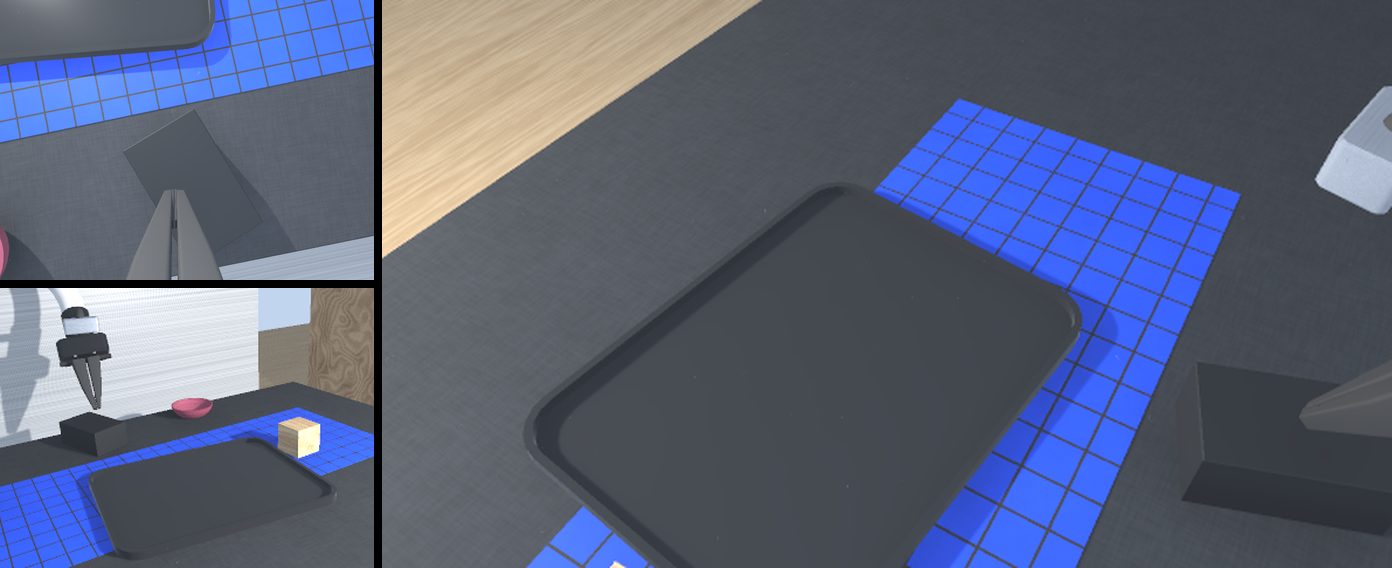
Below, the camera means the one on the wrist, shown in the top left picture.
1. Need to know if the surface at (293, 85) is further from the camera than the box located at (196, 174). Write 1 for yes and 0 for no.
1
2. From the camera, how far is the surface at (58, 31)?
About 20.1 cm from the camera.
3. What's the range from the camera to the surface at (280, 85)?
I'd say 20.4 cm.
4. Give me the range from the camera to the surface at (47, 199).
19.7 cm.
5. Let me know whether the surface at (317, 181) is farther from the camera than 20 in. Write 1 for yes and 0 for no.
0
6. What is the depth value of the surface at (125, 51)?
Approximately 19.9 cm.
